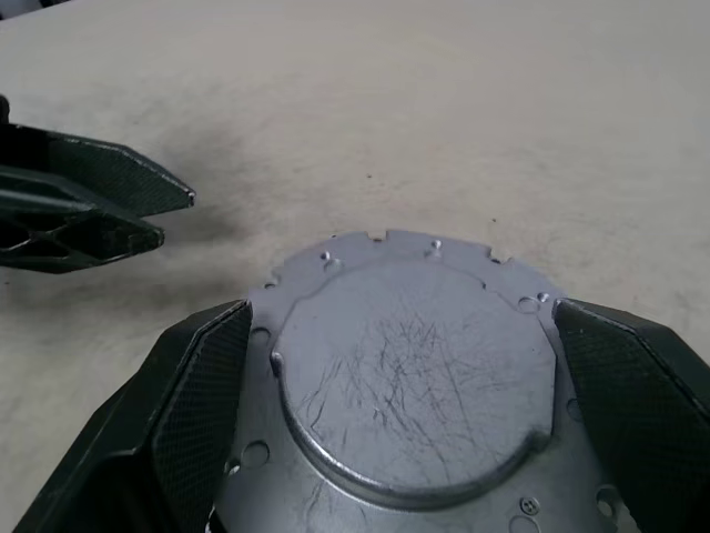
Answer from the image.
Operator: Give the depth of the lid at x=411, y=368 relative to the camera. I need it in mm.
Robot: It's 90 mm away.
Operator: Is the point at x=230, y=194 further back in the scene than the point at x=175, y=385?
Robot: Yes
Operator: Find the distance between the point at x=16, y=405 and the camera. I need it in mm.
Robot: 130 mm.
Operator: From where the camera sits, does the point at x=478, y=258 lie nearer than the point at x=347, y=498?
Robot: No
